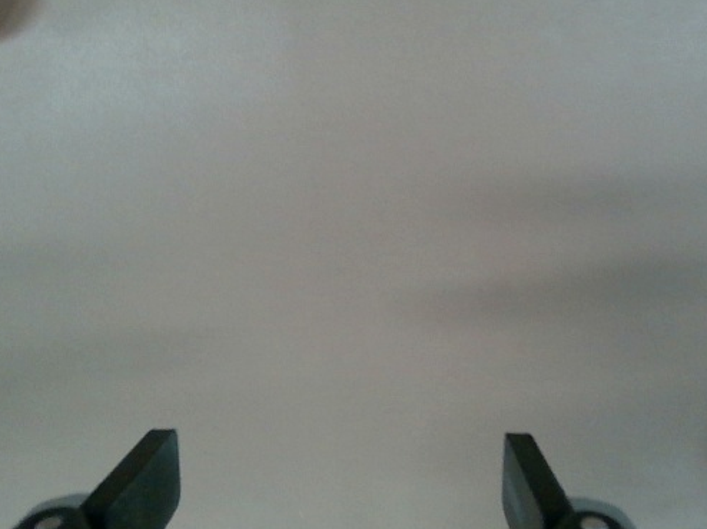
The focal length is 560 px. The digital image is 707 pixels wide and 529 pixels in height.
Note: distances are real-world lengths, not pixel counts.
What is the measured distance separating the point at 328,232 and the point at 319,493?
25.5cm

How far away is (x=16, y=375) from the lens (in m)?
0.51

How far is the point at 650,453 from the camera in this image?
50.8cm

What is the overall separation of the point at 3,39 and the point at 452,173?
0.36 metres

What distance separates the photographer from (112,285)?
1.566ft

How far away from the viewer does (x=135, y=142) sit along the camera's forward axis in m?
0.44

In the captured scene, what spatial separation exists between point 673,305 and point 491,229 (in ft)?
0.58

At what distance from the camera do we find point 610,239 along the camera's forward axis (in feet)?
1.48

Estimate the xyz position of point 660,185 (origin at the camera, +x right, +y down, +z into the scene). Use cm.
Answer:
(25.1, -6.5, 43.6)

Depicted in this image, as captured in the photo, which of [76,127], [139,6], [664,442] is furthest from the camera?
[664,442]

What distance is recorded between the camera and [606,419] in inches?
19.66

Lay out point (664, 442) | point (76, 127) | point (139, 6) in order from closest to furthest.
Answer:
point (139, 6) < point (76, 127) < point (664, 442)

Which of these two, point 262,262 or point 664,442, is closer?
point 262,262

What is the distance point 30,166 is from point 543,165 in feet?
1.35

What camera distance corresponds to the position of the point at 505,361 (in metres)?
0.48

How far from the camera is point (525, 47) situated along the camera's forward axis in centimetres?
41.0

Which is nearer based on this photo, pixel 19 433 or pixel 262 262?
pixel 262 262

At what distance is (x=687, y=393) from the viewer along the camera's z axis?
1.607ft

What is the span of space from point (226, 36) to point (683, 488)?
1.886 ft

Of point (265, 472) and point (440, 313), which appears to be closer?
point (440, 313)

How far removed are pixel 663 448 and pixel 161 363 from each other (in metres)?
0.47

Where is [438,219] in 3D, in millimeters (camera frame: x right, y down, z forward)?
(70, -37, 451)

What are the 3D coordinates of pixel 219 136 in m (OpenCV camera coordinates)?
(-0.105, -0.101, 0.438)
